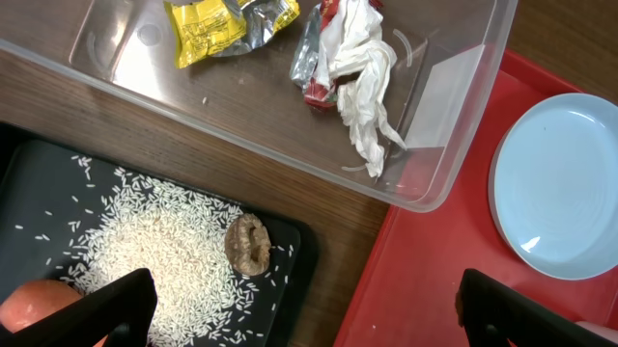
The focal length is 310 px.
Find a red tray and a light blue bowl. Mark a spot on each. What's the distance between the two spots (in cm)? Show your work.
Red tray: pixel (432, 244), depth ≈ 30.7 cm
Light blue bowl: pixel (554, 165), depth ≈ 32.7 cm
Offset in the image plane ≈ 15.9 cm
Depth offset = 32.7 - 30.7 = 2.0 cm
Total distance = sqrt(offset in the image plane^2 + depth offset^2) = sqrt(15.9^2 + 2.0^2) = 16.0 cm
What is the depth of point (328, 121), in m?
0.29
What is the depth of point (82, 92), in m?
0.26
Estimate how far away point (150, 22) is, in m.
0.27
